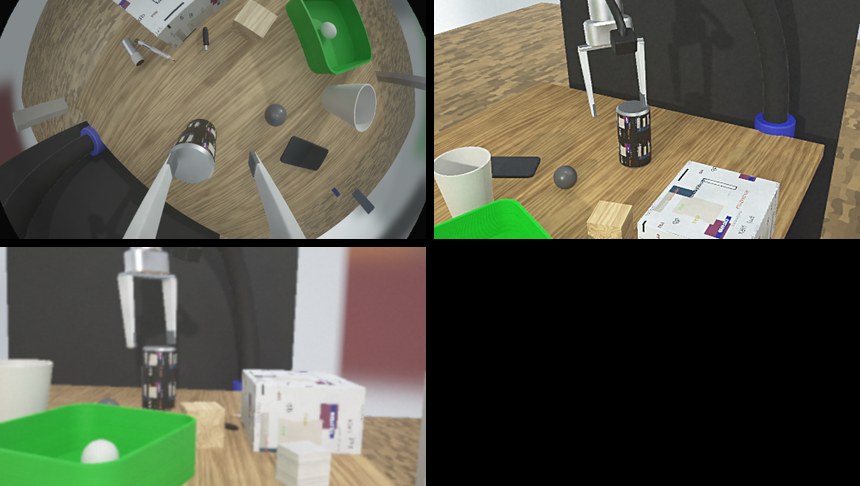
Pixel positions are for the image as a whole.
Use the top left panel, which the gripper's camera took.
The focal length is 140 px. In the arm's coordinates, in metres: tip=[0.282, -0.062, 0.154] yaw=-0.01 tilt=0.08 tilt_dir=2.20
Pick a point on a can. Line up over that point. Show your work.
Can: pixel (195, 151)
Where the gripper would land: (215, 125)
Gap right in the image ≈ -0.020 m
Gap up in the image ≈ 0.006 m (as if seen from straight overhead; perspective puts the point's pixel below the landing spot)
Image right, in the arm's axes = (cos(yaw), sin(yaw)) = (cos(-0.01), sin(-0.01)) = (1.000, -0.010)
Image up, in the arm's axes = (-sin(yaw), cos(yaw)) = (0.010, 1.000)
Move = gap right × image right + gap up × image up = -0.020 × (1.000, -0.010) + 0.006 × (0.010, 1.000) = (-0.020, 0.006) m
Target = tip + move = (0.282, -0.062) + (-0.020, 0.006) = (0.262, -0.056) m
Length of the move = √((-0.020)² + 0.006²) = 0.021 m
Lined up before moving (within 0.02 m)? 0.021 ≥ 0.02, so no
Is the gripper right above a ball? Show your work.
Ball: pixel (275, 115)
Where the gripper would land: (215, 125)
Gap right in the image ≈ 0.108 m
Gap up in the image ≈ 0.033 m
Image right, in the arm's axes = (cos(yaw), sin(yaw)) = (cos(-0.01), sin(-0.01)) = (1.000, -0.010)
Image up, in the arm's axes = (-sin(yaw), cos(yaw)) = (0.010, 1.000)
Move = gap right × image right + gap up × image up = 0.108 × (1.000, -0.010) + 0.033 × (0.010, 1.000) = (0.108, 0.032) m
Target = tip + move = (0.282, -0.062) + (0.108, 0.032) = (0.390, -0.030) m
Length of the move = √(0.108² + 0.032²) = 0.113 m
Lined up (within 0.02 m)? 0.113 ≥ 0.02, so no
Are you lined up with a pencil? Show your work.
Pencil: pixel (153, 49)
Where the gripper would land: (215, 125)
Gap right in the image ≈ -0.121 m
Gap up in the image ≈ 0.160 m
Image right, in the arm's axes = (cos(yaw), sin(yaw)) = (cos(-0.01), sin(-0.01)) = (1.000, -0.010)
Image up, in the arm's axes = (-sin(yaw), cos(yaw)) = (0.010, 1.000)
Move = gap right × image right + gap up × image up = -0.121 × (1.000, -0.010) + 0.160 × (0.010, 1.000) = (-0.119, 0.161) m
Target = tip + move = (0.282, -0.062) + (-0.119, 0.161) = (0.163, 0.099) m
Length of the move = √((-0.119)² + 0.161²) = 0.200 m
Lined up (within 0.02 m)? 0.200 ≥ 0.02, so no
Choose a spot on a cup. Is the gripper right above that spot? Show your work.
Cup: pixel (346, 103)
Where the gripper would land: (215, 125)
Gap right in the image ≈ 0.236 m
Gap up in the image ≈ 0.067 m
Image right, in the arm's axes = (cos(yaw), sin(yaw)) = (cos(-0.01), sin(-0.01)) = (1.000, -0.010)
Image up, in the arm's axes = (-sin(yaw), cos(yaw)) = (0.010, 1.000)
Move = gap right × image right + gap up × image up = 0.236 × (1.000, -0.010) + 0.067 × (0.010, 1.000) = (0.237, 0.065) m
Target = tip + move = (0.282, -0.062) + (0.237, 0.065) = (0.519, 0.003) m
Length of the move = √(0.237² + 0.065²) = 0.246 m
Lined up (within 0.02 m)? 0.246 ≥ 0.02, so no
